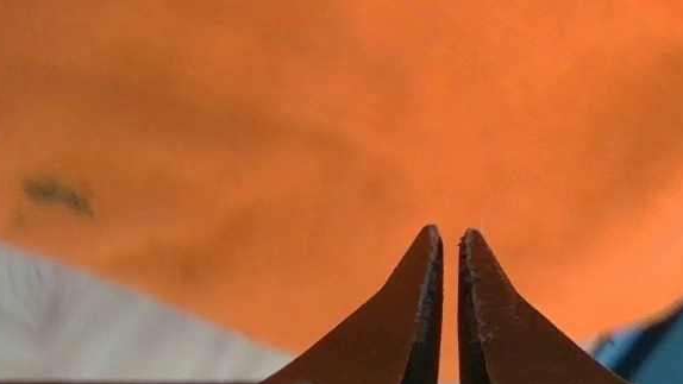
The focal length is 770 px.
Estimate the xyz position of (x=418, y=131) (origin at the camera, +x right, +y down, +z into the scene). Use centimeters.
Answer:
(1.9, -1.5, 18.6)

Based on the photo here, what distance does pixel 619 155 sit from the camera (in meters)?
0.20

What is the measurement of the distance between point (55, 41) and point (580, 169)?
13.0cm

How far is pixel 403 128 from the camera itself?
0.18m

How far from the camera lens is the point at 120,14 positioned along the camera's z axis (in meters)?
0.15

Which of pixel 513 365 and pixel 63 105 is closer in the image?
pixel 513 365

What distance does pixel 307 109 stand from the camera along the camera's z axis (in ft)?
0.57

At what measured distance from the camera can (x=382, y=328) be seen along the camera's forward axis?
0.10 meters

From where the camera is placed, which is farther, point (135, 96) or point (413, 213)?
point (413, 213)

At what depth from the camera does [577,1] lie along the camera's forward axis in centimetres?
17.3

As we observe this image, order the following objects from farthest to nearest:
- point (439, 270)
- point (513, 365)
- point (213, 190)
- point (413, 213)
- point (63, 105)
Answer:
point (413, 213) → point (213, 190) → point (63, 105) → point (439, 270) → point (513, 365)

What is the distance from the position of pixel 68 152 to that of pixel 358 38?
63 millimetres

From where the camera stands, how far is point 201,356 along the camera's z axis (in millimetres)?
213

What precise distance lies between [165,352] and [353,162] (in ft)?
0.23

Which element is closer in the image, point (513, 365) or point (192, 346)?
point (513, 365)

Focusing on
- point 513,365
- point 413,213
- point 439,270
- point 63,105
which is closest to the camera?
point 513,365

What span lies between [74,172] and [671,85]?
0.14m

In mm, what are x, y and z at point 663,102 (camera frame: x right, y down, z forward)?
(85, -23, 193)

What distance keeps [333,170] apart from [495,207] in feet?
0.16

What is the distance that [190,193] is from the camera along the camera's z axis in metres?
0.18

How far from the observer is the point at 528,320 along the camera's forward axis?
0.10 m

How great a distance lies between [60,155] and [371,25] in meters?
0.07

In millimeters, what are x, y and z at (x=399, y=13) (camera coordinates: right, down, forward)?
(13, -38, 165)
